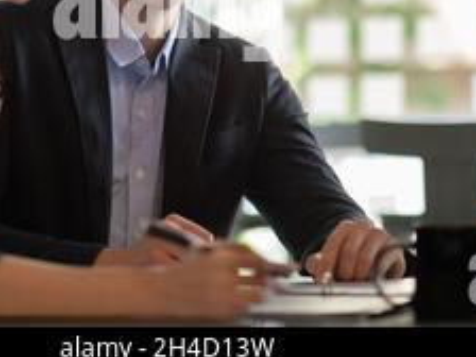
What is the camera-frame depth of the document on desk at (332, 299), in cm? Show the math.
Opposite edges: (253, 307), (409, 306)
True span across the line of sight ≈ 17.7 cm
Span in pixels = √((409 - 253)² + (307 - 306)²) = 156 px
Focal length ≈ 2990 px
Distance from the camera = focal length × true span / span in pixels = 2990 × 17.7 / 156 = 339.2 cm
